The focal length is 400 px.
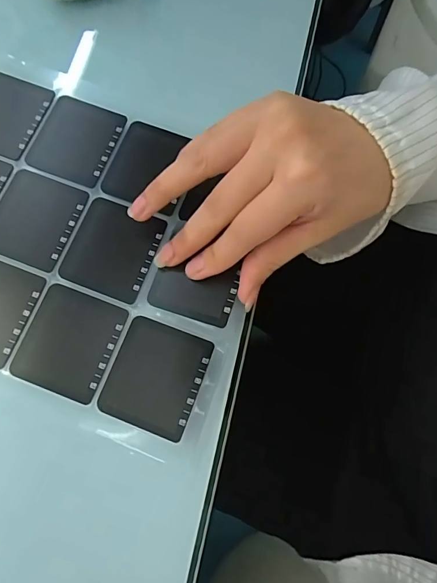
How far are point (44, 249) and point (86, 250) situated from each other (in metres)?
0.025

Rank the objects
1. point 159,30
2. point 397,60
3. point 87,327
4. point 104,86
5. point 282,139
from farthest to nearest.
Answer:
point 397,60, point 104,86, point 159,30, point 87,327, point 282,139

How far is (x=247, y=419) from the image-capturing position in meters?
0.389

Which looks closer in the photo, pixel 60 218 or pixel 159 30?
pixel 60 218

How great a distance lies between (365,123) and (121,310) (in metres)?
0.164

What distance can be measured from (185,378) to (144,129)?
161mm

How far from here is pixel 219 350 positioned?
0.235 meters

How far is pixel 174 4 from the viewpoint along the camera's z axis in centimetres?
46.2

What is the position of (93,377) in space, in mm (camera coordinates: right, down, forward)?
(-70, 47, 223)

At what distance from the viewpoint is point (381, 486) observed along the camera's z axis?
0.349 metres

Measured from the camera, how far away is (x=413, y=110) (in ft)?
0.658

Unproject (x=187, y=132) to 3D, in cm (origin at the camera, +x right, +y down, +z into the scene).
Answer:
(-5.6, -28.3, 68.9)

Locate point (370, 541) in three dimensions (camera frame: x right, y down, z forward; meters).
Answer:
(0.121, 0.197, 0.337)

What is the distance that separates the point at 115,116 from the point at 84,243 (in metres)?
0.090

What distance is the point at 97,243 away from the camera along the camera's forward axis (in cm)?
24.0

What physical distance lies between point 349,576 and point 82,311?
0.329m

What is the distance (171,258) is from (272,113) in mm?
94

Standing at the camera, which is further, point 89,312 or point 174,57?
point 174,57

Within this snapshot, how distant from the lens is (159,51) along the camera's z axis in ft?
1.764

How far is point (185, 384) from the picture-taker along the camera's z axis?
224 millimetres

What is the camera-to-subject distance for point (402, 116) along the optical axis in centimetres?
19.8

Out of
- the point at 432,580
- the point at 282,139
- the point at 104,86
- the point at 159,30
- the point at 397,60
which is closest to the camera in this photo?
the point at 282,139

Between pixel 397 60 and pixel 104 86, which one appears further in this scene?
pixel 397 60
